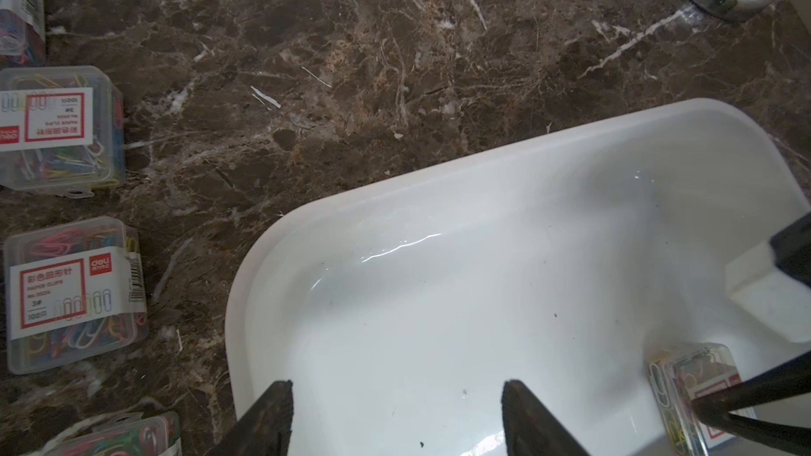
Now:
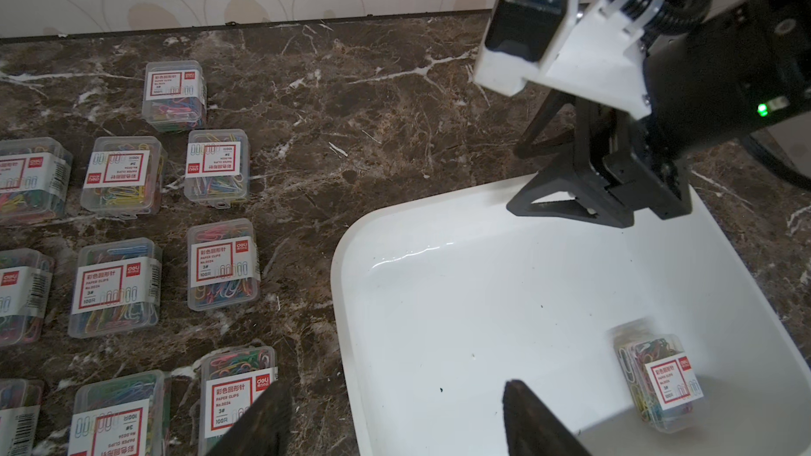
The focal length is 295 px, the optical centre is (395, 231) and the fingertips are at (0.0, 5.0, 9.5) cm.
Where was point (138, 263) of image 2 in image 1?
out of view
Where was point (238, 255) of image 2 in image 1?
[94, 280]
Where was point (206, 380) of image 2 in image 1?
out of view
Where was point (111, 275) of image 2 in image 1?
out of view
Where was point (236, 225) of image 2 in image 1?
[97, 227]
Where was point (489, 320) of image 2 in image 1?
[486, 341]
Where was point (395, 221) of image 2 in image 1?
[349, 214]
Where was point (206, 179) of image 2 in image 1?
[40, 153]
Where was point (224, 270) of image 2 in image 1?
[70, 307]
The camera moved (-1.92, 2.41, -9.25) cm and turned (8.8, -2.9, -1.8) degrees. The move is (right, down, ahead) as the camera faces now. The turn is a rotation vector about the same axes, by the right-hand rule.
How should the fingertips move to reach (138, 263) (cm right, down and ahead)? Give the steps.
Same point in image 1: out of view, so can't triangulate
Depth by eye ≈ 24.0 cm
Right of the camera = (x − centre x) × depth ÷ focal length = (138 − 395) × 24.0 ÷ 295 = -20.9 cm
Down from the camera = (y − centre y) × depth ÷ focal length = (263 − 231) × 24.0 ÷ 295 = 2.6 cm
From the fingertips = (right, down, depth) − fingertips = (-20.9, 2.6, 24.0) − (0.0, 5.0, 9.5) = (-20.9, -2.4, 14.5) cm
Between the fingers? no
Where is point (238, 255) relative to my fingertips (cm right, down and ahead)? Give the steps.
Same point in image 1: (94, 280)
Lens distortion: small
With the camera's turn undone = (94, 280) rotated by (-8.8, 2.9, 1.8) degrees = (111, 315)
Disparity in x = 111 − 238 = -127 px
Pixels from centre = 111 − 395 = -284 px
Depth = (focal length × move right − pixels from centre × move ahead) ÷ disparity = (295 × (-1.92) − (-284) × (-9.25)) ÷ (-127) = (-566.4 − 2627) ÷ (-127) = -3193.4 ÷ (-127) = 25.1 cm
Right of the camera = (x − centre x) × depth ÷ focal length = (238 − 395) × 25.1 ÷ 295 = -13.4 cm
Down from the camera = (y − centre y) × depth ÷ focal length = (255 − 231) × 25.1 ÷ 295 = 2.0 cm
From the fingertips = (right, down, depth) − fingertips = (-13.4, 2.0, 25.1) − (0.0, 5.0, 9.5) = (-13.4, -3.0, 15.6) cm
Between the fingers? no
